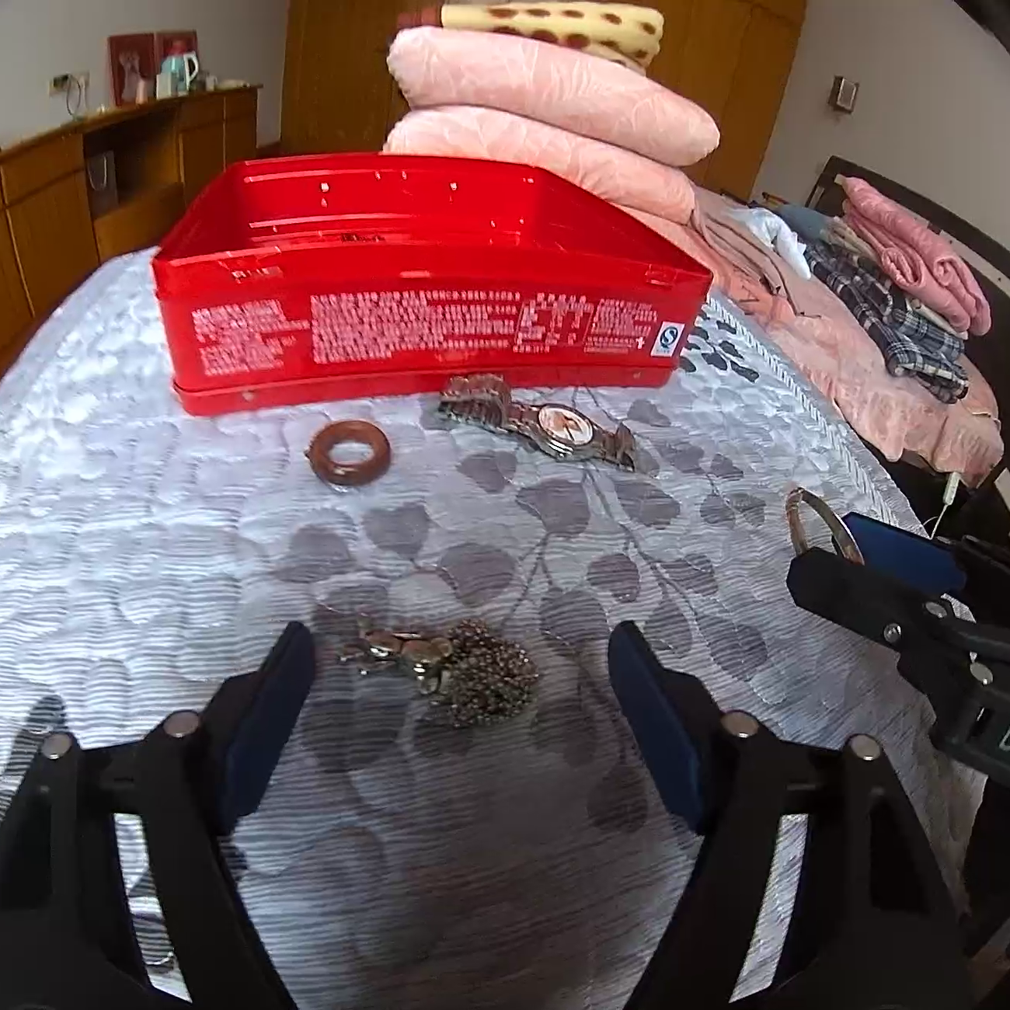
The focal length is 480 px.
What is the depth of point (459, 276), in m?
0.161
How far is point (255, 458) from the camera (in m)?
0.166
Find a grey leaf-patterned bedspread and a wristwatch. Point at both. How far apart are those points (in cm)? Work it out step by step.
Grey leaf-patterned bedspread: pixel (111, 552), depth ≈ 13.0 cm
Wristwatch: pixel (482, 401), depth ≈ 18.9 cm
Difference across the image ≈ 14.0 cm
Depth difference = 18.9 − 13.0 = 5.9 cm
Distance = √(difference across the image² + depth difference²) = √(14.0² + 5.9²) = 15.2 cm
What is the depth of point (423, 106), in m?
0.704
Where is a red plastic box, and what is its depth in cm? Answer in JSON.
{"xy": [332, 275], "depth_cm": 14.7}
